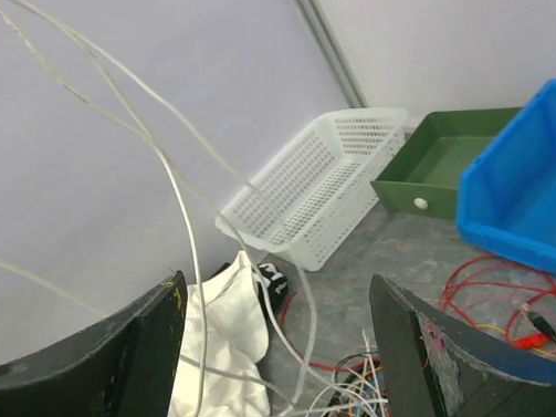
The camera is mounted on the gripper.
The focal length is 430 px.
Can you tell how far the surface at x=368, y=0 is from the camera, in m? Answer: 0.769 m
Can you tell how far the green tray at x=441, y=159 is from the camera, in m? Answer: 0.768 m
Can you tell how far the surface at x=491, y=398 is from the camera, in m? Answer: 0.063 m
Can you tell how far the surface at x=20, y=270 is from the camera, in m? Answer: 0.672 m
